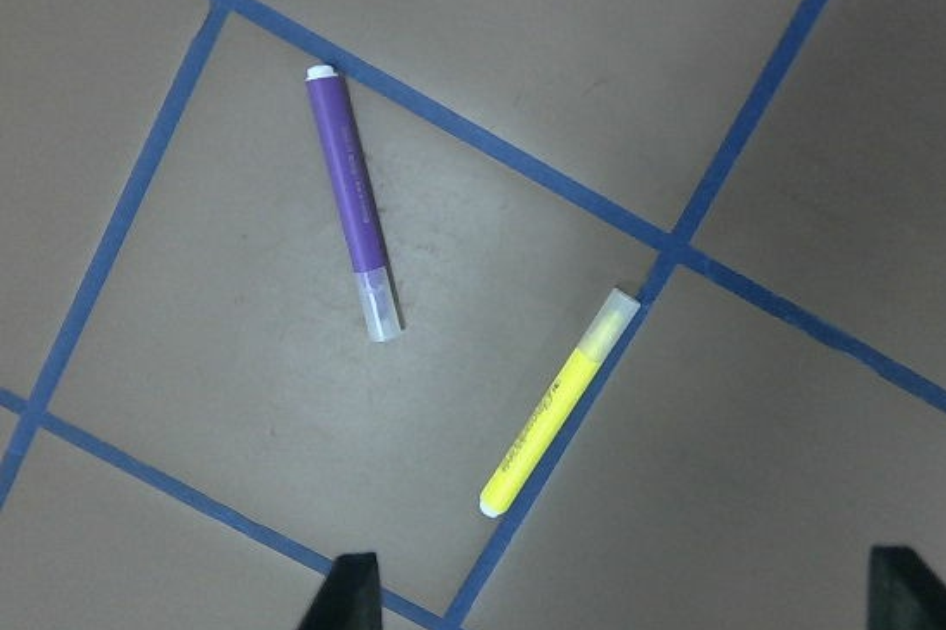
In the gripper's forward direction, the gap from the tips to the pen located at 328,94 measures 222 millimetres.
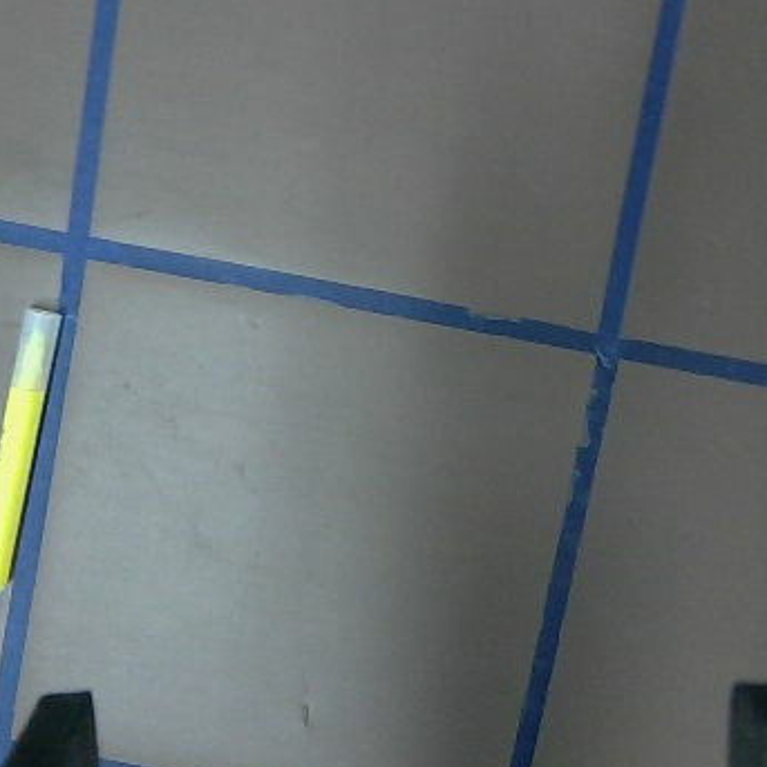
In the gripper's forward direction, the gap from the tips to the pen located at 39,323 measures 304 millimetres.
